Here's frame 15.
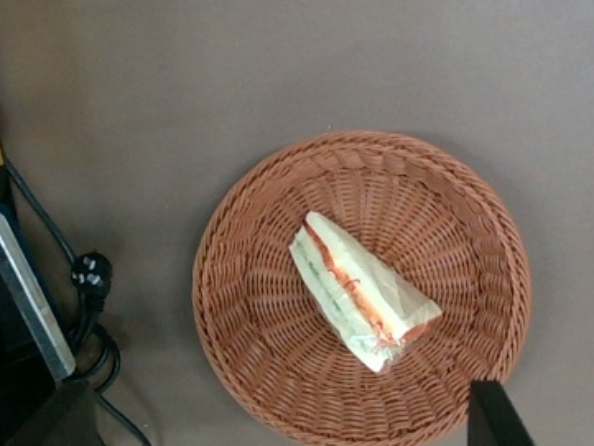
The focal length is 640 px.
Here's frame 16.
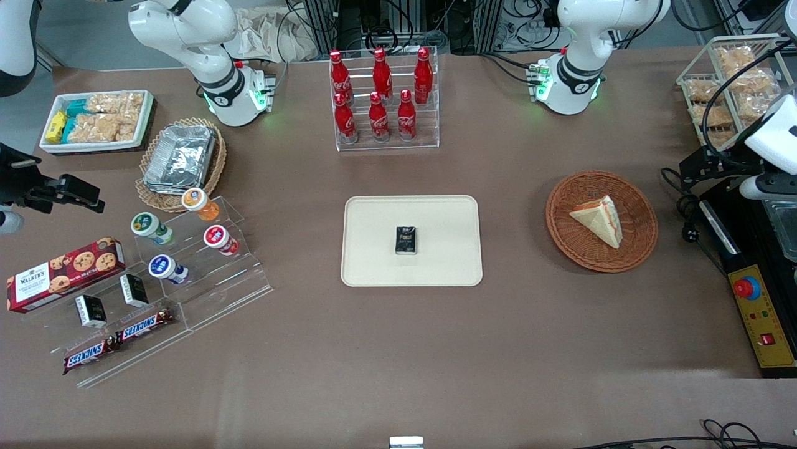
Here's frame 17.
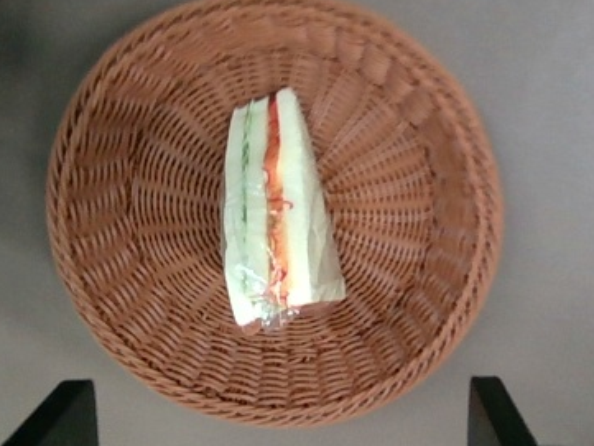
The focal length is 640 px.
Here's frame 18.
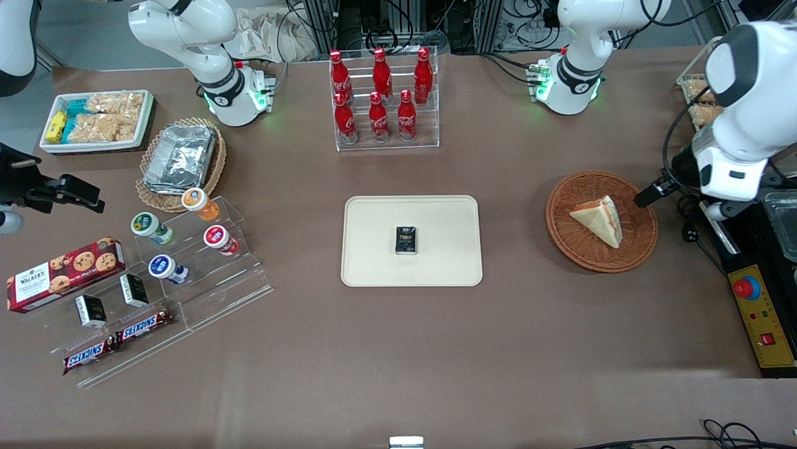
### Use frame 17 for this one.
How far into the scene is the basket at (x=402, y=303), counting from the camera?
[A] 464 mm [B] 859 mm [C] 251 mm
A

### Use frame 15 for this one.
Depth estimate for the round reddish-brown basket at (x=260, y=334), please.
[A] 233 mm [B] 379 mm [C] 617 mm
C

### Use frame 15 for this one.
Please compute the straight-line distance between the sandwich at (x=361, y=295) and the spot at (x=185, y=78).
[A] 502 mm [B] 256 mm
B

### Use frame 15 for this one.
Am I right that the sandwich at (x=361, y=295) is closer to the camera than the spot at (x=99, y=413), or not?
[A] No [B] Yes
B

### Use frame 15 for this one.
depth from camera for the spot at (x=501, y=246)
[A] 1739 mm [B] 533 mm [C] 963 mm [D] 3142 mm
B

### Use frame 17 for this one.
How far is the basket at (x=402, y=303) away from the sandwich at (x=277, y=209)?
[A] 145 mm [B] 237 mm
A

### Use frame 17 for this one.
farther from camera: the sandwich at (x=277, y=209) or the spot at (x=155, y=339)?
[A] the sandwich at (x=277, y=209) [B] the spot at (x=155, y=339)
B

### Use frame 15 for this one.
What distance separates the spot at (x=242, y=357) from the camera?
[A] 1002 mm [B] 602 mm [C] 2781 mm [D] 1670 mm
B

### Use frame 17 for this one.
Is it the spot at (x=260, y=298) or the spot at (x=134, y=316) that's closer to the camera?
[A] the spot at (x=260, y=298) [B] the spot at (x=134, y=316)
A

